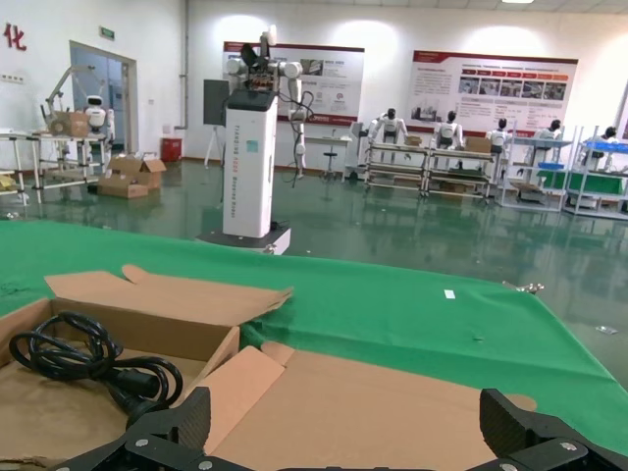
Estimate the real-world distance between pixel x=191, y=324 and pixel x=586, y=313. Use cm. 290.6
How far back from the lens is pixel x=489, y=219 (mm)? 4930
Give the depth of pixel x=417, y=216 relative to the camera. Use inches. 189.3
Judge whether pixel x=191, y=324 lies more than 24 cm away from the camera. Yes
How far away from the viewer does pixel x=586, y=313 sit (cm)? 255.9
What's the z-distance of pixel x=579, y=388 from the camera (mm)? 460
